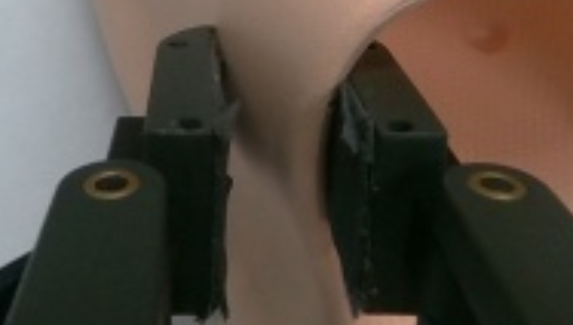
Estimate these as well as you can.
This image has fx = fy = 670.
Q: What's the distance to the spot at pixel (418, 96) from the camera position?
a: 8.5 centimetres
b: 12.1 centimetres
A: a
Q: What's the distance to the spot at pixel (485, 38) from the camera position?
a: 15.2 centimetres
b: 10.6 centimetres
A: a
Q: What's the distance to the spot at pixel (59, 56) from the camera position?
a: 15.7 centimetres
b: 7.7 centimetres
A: a
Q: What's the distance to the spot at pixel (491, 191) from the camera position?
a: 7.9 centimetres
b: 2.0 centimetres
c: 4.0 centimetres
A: a
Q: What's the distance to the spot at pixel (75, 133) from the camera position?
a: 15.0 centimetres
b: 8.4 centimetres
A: a
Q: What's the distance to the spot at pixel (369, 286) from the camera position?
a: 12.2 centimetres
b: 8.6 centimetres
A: b
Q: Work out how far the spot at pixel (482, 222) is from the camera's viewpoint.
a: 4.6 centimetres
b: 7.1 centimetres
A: b
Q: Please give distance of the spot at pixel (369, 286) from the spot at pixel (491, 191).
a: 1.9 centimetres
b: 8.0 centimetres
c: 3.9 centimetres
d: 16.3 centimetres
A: a
